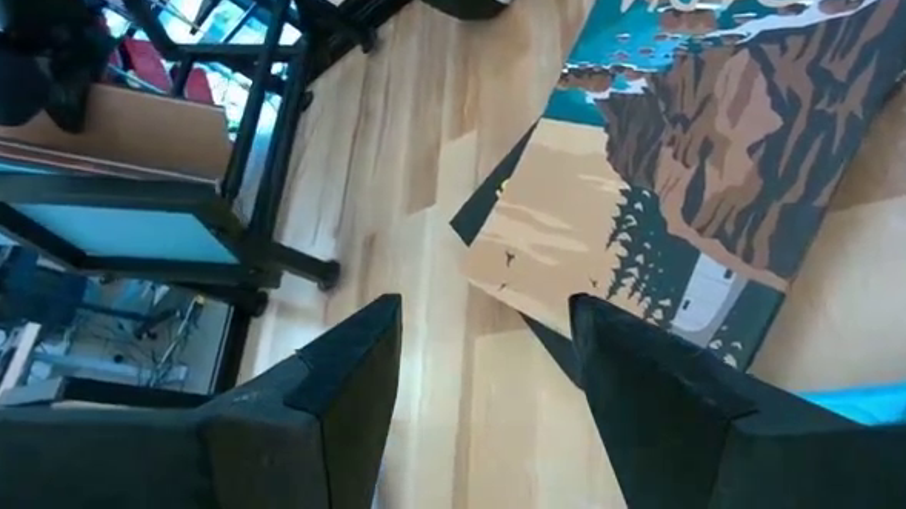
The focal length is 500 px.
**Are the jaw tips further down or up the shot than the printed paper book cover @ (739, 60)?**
down

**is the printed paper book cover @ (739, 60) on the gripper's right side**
yes

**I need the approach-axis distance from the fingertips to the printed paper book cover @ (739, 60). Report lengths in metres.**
0.142 metres

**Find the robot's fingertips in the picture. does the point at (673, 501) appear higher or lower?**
lower

